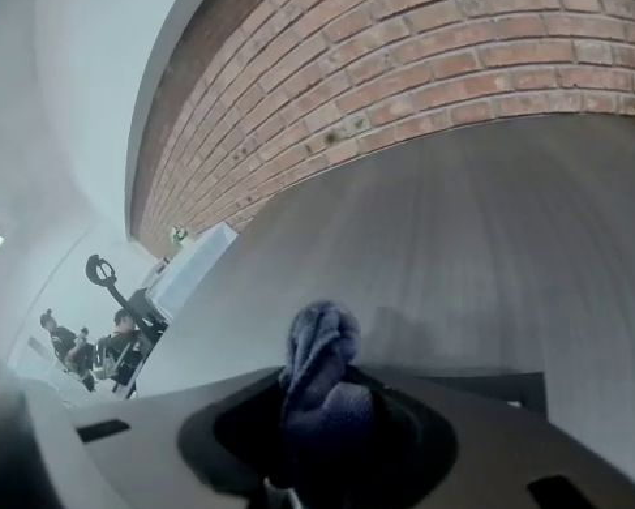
1. how far away is the point at 382,323 from the point at 185,262
In cm, please.
109.3 centimetres
2. Is the point at 185,262 nearer to the camera than the point at 290,127, or the other way round?
the point at 290,127
3. 17 centimetres — is the point at 387,178 closer than that to the camera? (yes/no)
no
4. Looking at this photo, what's the depth of the point at 214,105, in cm?
59.2 centimetres
5. How far apart, point to point, are the point at 214,105 and the point at 387,178, in cm?
69.3 centimetres
6. Please tell me the depth of the point at 144,182 as seen from the camera. In cm, please.
120.8 centimetres
